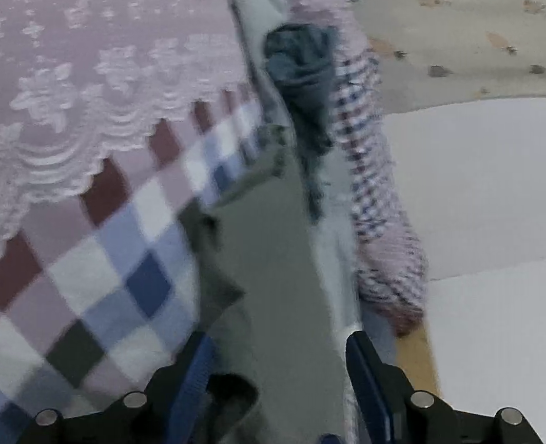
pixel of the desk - no desk visible
checked bedsheet pixel - 113,261
